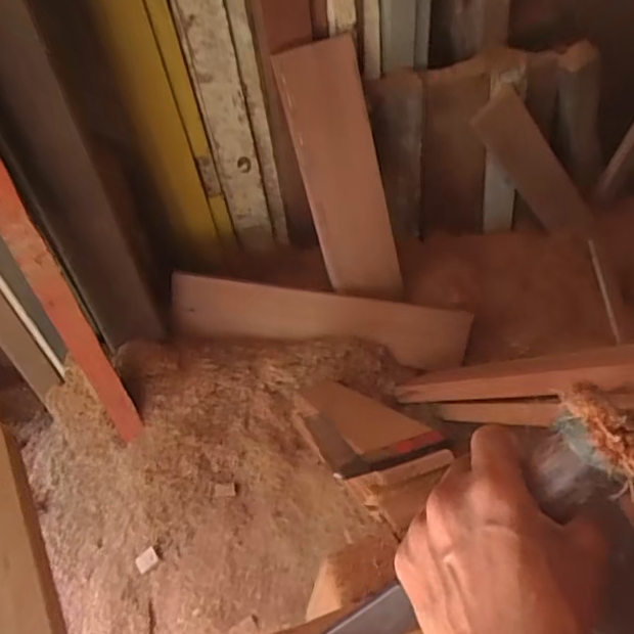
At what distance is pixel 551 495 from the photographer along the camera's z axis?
0.287 m

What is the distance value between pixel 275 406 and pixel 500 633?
3.102ft

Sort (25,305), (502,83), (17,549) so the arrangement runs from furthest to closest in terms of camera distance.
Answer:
(502,83)
(25,305)
(17,549)

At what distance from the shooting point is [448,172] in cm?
127.6

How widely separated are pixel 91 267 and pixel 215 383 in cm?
32.6

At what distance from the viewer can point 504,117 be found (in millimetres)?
1204

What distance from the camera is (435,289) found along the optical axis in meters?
1.385

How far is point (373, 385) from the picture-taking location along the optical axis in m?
1.222

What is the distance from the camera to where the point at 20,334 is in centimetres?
108.3

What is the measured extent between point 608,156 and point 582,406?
1.290 meters

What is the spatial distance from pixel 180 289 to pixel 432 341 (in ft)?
1.737

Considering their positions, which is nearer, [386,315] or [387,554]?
[387,554]

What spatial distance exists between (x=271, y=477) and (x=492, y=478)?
91.9cm

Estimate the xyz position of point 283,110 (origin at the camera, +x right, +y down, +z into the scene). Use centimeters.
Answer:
(-6.1, -37.9, 108.4)

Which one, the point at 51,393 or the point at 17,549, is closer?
the point at 17,549

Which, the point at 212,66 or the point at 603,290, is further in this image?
the point at 603,290

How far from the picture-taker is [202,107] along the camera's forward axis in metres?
1.072

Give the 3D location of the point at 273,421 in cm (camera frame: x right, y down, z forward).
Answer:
(-8.7, 20.9, 117.5)

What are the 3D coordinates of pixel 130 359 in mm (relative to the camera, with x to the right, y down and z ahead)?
(-354, 80, 1118)

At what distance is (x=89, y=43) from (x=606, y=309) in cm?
117.8

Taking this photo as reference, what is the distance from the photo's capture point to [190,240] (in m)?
1.249

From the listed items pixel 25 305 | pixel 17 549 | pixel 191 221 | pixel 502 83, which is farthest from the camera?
pixel 191 221

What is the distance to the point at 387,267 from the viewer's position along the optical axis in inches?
53.04
